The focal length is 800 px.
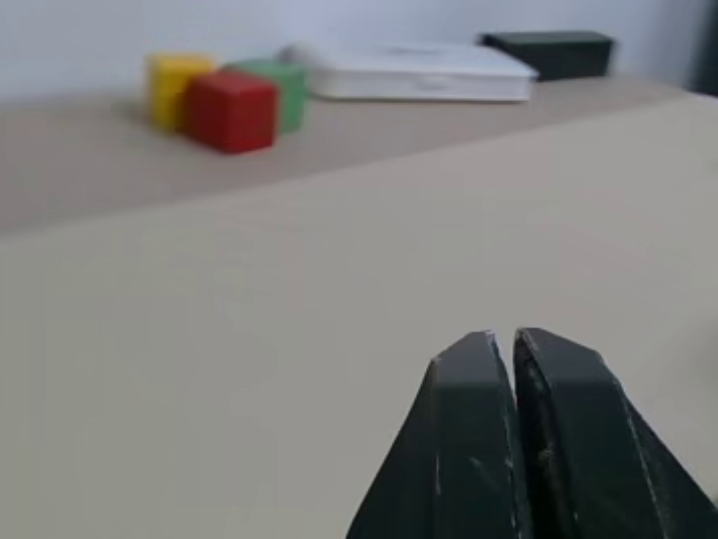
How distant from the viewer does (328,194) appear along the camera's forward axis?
433 millimetres

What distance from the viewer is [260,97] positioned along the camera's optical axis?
1.549 feet

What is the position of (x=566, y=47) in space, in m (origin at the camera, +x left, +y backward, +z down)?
(-0.197, -0.743, -0.211)

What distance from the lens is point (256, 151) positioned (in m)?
0.48

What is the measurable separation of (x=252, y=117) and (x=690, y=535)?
1.426ft

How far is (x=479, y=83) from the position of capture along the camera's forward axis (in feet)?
2.10

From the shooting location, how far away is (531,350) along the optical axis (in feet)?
0.27

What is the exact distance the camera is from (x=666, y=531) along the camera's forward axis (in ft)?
0.20

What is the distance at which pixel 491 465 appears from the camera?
0.07m

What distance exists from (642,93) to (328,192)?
1.462 ft

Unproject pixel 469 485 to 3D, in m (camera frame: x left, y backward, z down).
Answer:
(-0.009, -0.065, 0.018)

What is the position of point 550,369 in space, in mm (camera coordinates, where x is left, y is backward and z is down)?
(-20, -80, 10)

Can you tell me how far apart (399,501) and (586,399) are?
2.1 centimetres

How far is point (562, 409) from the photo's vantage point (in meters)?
0.07

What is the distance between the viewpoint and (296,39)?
0.66 m

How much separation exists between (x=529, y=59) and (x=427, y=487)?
2.321 feet

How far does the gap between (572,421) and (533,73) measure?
63.5 centimetres
